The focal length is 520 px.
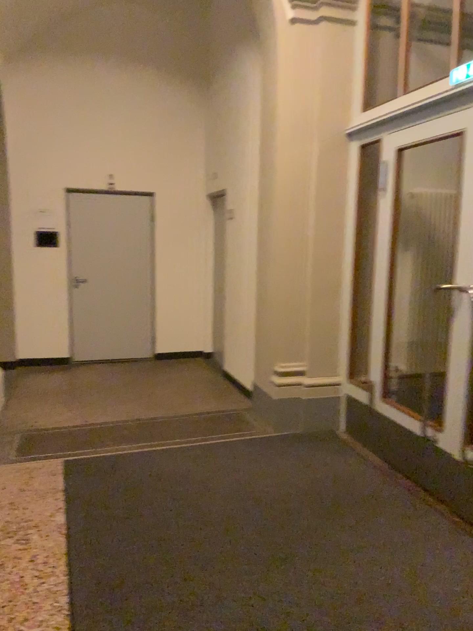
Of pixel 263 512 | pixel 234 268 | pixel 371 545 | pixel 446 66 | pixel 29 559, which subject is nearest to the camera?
pixel 29 559

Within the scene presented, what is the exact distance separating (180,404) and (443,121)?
3112 millimetres

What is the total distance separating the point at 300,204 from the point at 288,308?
30.9 inches

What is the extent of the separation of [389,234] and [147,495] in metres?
2.46

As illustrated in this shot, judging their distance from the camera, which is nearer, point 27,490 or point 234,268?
point 27,490

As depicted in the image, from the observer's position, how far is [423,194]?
14.0 ft

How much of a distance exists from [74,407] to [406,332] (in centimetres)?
291

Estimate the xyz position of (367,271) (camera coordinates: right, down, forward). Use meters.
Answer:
(1.02, -0.29, 4.09)

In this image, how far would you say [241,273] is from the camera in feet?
15.3

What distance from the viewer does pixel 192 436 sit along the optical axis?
3.93m

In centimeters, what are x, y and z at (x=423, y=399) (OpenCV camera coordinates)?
(142, 68, 395)

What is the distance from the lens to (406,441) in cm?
331

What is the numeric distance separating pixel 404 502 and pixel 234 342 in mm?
2373

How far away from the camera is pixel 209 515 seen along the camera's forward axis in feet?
9.21

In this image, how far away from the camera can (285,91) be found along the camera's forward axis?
3.80 metres

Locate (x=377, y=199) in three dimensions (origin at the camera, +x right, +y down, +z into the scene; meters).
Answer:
(1.07, -0.82, 3.97)

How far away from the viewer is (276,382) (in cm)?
403

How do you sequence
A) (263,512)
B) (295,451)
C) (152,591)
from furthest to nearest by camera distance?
(295,451) → (263,512) → (152,591)

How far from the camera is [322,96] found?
3877 millimetres

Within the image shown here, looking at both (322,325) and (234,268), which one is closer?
(322,325)

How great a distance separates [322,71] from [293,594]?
11.1ft

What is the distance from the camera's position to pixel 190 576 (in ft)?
7.45

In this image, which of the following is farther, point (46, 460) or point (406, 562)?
point (46, 460)
